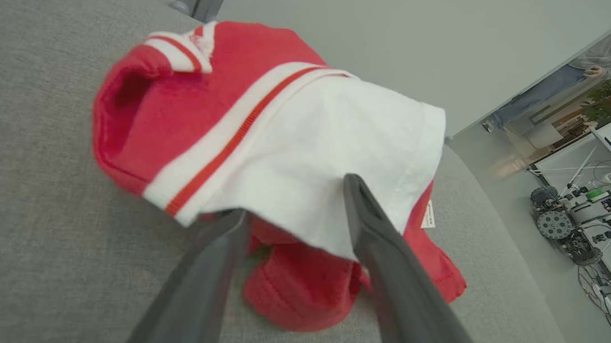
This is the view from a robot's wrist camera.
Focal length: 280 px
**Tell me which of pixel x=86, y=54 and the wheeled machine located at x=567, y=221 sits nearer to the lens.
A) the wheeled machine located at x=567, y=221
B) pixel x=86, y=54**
B)

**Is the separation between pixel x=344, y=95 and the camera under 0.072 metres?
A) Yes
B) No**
B)

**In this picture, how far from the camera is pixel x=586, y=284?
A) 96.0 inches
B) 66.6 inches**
A)

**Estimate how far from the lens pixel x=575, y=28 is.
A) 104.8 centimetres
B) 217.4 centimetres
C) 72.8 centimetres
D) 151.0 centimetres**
C)

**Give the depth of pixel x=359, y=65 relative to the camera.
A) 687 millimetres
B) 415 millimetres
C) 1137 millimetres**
A)

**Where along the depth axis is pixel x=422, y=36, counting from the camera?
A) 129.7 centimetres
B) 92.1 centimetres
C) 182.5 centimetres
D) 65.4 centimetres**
D)

